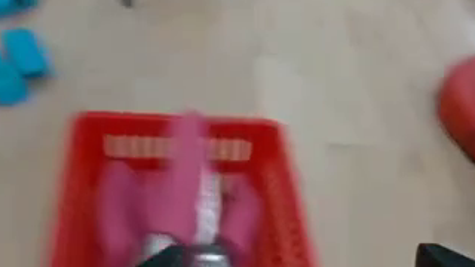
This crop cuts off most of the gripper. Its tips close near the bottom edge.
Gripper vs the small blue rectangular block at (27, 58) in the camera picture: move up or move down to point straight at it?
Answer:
Up
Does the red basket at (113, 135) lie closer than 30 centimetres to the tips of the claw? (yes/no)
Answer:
Yes
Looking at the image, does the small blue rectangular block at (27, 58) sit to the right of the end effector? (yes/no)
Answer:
No
